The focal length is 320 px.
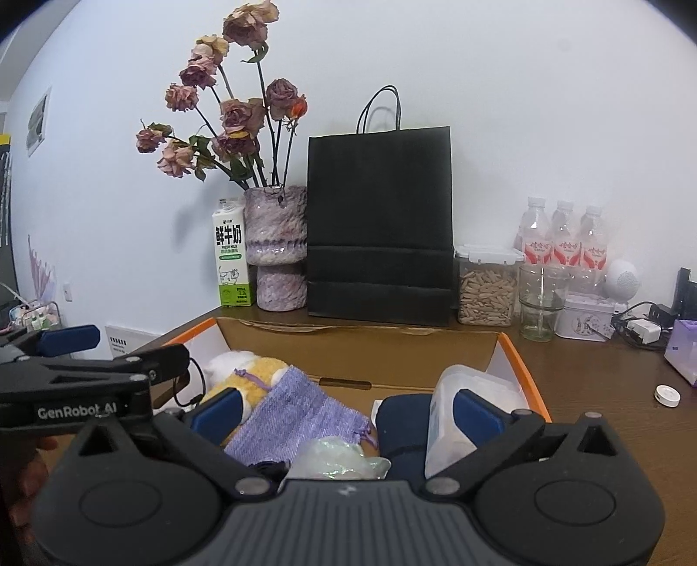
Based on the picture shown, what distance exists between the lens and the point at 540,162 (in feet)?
1.572

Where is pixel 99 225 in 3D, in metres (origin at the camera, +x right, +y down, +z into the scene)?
(-0.915, -0.326, 0.891)

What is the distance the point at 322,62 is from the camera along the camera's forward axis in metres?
0.531

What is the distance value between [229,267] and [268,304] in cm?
12.0

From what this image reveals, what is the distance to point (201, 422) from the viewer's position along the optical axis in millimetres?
97

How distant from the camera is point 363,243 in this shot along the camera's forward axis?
20.75 inches

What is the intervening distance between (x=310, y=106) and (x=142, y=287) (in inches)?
29.46

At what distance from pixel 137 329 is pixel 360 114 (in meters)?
0.975

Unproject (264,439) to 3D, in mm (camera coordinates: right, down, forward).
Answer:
(-65, 97, 231)

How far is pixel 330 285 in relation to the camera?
0.562 meters

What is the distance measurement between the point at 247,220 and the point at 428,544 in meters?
0.611

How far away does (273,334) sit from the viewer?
356 mm

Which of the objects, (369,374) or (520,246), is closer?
(369,374)

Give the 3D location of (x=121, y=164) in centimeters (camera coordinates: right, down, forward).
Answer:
(-74.5, -48.9, 78.0)

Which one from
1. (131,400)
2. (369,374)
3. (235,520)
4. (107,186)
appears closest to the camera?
(235,520)

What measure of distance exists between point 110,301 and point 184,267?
48.2 centimetres

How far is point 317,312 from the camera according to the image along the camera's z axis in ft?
1.915

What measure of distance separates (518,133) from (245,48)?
0.649 meters

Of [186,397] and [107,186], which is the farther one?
[107,186]

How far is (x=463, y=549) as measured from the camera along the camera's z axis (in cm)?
3.8

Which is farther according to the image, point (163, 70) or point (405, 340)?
point (163, 70)

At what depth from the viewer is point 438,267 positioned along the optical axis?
49.4 centimetres

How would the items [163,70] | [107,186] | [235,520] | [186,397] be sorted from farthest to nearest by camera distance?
[107,186], [163,70], [186,397], [235,520]
